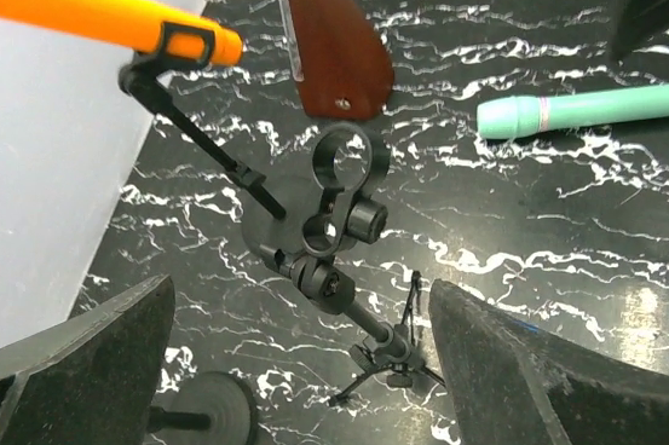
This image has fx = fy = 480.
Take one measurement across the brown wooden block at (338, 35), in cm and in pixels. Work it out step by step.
Real span ≈ 10.4 cm
Edges: (288, 45), (372, 29)
Span in the image = √((372 - 288)² + (45 - 29)²) = 86 px
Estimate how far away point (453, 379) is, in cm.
12.8
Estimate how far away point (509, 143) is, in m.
0.536
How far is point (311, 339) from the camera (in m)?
0.527
